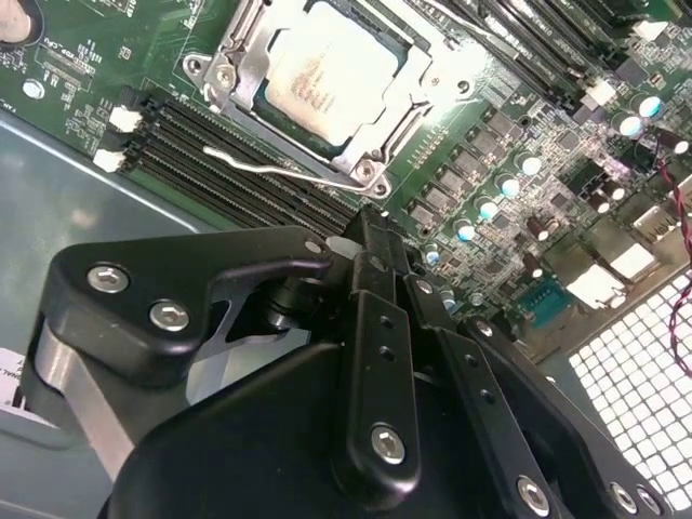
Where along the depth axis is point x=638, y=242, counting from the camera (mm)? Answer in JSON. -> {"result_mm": 184}
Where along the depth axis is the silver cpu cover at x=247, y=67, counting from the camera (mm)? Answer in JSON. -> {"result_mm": 166}
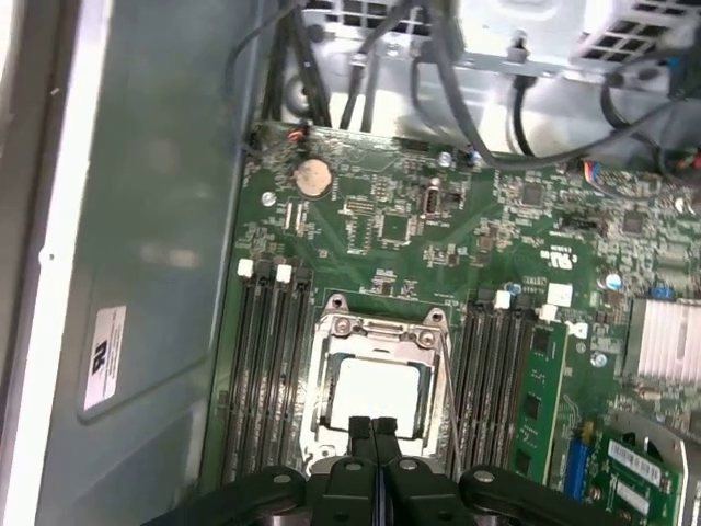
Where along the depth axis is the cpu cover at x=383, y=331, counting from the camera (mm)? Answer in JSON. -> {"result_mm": 236}
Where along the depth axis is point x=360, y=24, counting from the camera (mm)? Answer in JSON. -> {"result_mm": 246}
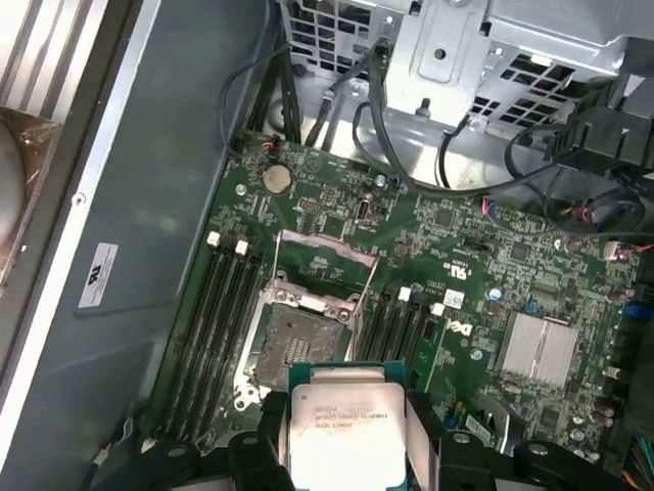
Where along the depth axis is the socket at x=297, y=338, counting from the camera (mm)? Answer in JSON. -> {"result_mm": 284}
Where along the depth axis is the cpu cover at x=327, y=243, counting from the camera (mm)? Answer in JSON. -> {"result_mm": 290}
